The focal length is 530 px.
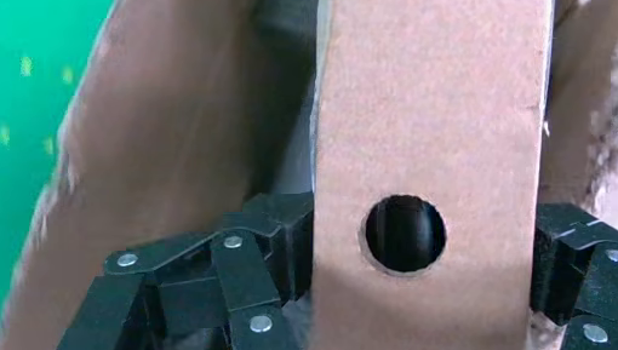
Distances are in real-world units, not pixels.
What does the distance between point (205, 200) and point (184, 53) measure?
0.157 metres

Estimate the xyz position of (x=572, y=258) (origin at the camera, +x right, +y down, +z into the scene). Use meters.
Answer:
(0.057, 0.018, 0.108)

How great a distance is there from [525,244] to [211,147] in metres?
0.406

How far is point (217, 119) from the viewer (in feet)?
1.604

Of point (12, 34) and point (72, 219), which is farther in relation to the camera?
point (12, 34)

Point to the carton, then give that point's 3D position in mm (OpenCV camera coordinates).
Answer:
(159, 155), at (-113, -15, 422)

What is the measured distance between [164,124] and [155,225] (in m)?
0.089

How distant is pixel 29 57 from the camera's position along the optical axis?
603 millimetres

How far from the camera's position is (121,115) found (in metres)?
0.368

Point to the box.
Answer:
(436,68)

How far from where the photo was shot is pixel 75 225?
0.361 metres

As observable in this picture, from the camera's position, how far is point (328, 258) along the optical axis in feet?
0.401

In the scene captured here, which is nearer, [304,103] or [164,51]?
[164,51]

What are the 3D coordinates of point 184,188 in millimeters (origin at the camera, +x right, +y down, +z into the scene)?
(-106, 11, 475)

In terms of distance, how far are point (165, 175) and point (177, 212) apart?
50 mm

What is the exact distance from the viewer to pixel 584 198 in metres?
0.275

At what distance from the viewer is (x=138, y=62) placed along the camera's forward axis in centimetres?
36.6

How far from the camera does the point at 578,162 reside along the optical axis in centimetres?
29.0
